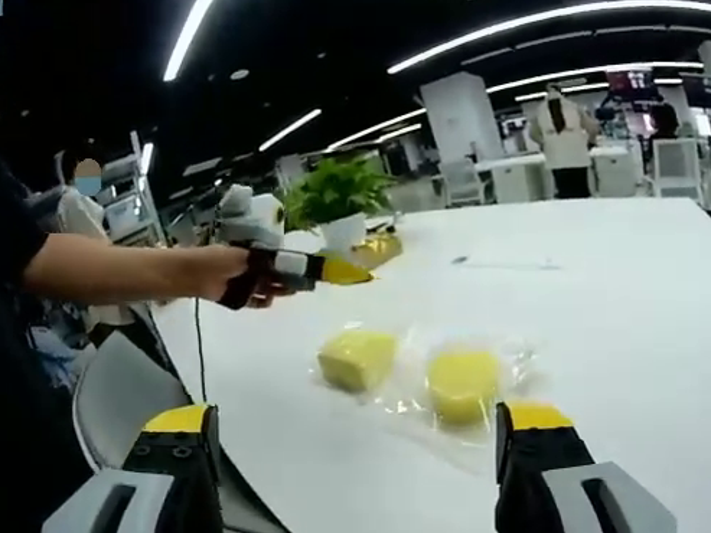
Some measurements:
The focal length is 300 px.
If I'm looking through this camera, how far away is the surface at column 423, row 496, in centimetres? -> 19.3 centimetres
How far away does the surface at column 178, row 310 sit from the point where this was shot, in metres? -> 1.061 metres
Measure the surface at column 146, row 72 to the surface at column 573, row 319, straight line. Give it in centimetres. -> 380.2 centimetres
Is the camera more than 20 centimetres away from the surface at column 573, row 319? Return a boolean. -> true
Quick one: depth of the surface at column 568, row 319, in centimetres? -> 33.8 centimetres
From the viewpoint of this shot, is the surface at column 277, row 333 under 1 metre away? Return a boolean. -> true
